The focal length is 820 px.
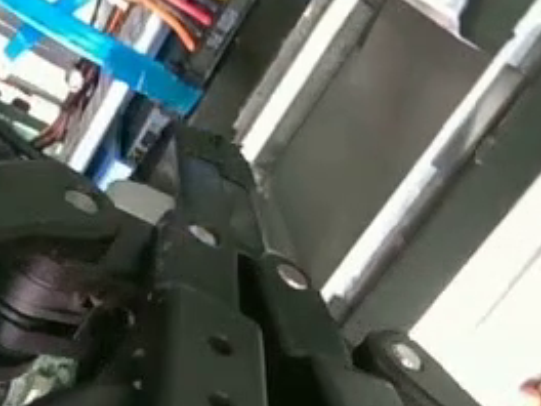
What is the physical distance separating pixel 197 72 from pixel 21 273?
0.115 m

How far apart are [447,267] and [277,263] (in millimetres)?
110

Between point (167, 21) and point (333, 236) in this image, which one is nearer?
point (167, 21)

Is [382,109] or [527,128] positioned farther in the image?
[382,109]

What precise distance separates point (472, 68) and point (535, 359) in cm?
30.1

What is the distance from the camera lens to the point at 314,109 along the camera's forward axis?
37.9 centimetres

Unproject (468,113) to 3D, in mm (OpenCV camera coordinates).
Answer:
(49, -22, 216)

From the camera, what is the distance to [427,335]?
45.9cm

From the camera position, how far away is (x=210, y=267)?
0.111m

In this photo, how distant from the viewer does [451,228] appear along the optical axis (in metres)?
0.223

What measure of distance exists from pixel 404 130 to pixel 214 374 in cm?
20.5

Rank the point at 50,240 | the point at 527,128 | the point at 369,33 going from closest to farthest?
the point at 50,240 → the point at 527,128 → the point at 369,33

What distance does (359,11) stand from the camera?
0.366 m

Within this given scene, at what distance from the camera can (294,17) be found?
8.41 inches

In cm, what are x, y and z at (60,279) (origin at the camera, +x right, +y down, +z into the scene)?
(-2.8, 1.0, 10.5)

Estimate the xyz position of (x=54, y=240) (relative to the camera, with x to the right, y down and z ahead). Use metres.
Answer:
(-0.027, 0.005, 0.101)

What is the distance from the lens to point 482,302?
17.93 inches

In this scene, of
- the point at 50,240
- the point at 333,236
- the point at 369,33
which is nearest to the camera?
the point at 50,240

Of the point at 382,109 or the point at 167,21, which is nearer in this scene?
the point at 167,21

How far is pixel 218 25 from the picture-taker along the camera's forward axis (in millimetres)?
201

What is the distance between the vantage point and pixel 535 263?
449 millimetres

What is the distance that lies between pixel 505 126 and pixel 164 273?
133 millimetres

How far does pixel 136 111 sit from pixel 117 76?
0.018m
